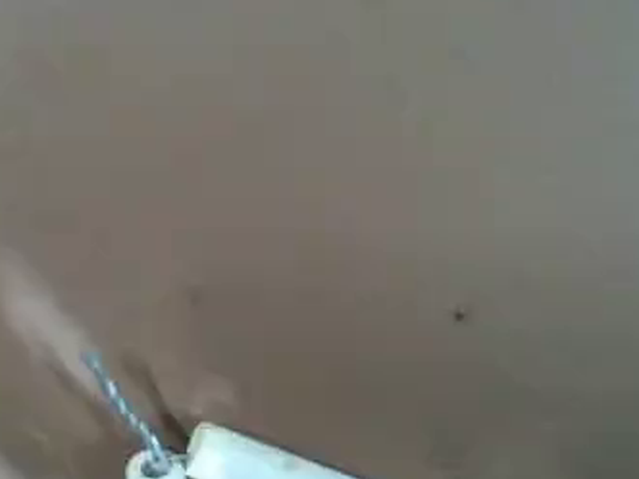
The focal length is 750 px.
The estimated depth of the surface at (122,274) from the camera is 12.4 centimetres.
From the viewpoint of this photo, the surface at (505,456) is 14.7 centimetres away.
The camera is separated from the surface at (301,379) by 13.6 centimetres.
From the lens, the surface at (306,179) is about 12.1 centimetres away.
The vector from the surface at (434,343) to the surface at (507,324) has a length of 1.3 centimetres.
Seen from the camera, the surface at (120,202) lies at a depth of 11.9 centimetres.
The surface at (306,179) and the surface at (505,456) sit about 6.9 centimetres from each other.
